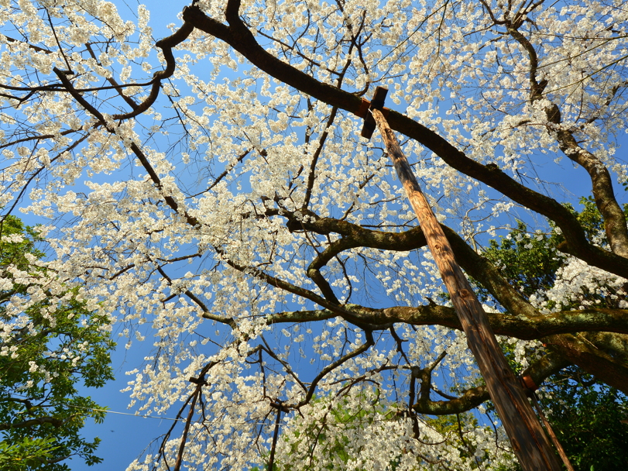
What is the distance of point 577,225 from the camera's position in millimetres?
2723

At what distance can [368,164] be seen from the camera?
6.05m

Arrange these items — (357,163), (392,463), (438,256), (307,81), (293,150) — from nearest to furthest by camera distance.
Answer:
(438,256) → (307,81) → (293,150) → (357,163) → (392,463)

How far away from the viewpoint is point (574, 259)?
4963 millimetres

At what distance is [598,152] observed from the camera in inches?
204

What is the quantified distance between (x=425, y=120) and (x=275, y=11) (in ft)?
9.74

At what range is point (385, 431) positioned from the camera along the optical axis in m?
5.93

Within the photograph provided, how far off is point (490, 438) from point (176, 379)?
19.2 feet

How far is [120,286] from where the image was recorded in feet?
15.7

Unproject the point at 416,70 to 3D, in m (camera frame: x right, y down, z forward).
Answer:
(1.67, -2.67, 5.63)

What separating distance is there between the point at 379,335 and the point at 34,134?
14.2ft

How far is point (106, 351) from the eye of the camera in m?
10.2

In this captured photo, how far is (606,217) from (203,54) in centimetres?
560

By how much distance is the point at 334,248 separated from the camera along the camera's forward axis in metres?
3.66

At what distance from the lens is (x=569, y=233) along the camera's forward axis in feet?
9.04

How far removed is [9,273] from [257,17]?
197 inches

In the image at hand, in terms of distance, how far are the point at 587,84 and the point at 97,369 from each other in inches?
484

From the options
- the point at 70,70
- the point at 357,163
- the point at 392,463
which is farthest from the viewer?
the point at 392,463

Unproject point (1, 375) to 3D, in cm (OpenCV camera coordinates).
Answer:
(-658, 296, 809)

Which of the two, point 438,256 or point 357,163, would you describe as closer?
point 438,256

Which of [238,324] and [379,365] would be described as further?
[379,365]

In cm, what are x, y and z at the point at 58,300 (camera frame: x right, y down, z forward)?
(-299, 76, 445)
